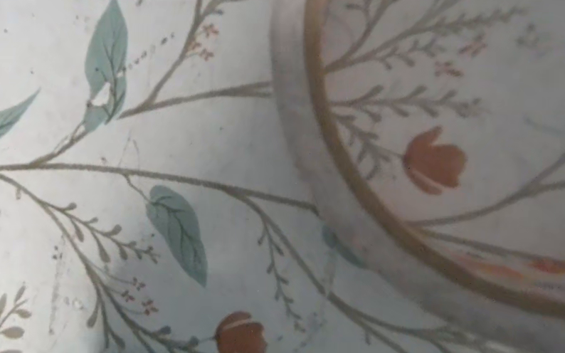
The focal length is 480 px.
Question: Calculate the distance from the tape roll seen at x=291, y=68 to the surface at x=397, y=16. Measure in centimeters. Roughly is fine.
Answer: roughly 3 cm

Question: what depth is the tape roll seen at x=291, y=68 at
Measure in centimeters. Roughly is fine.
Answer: roughly 8 cm

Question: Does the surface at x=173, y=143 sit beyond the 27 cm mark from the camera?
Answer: nope

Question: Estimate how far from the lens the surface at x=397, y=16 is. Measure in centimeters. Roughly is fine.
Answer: roughly 10 cm

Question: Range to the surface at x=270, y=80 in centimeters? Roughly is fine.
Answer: roughly 11 cm

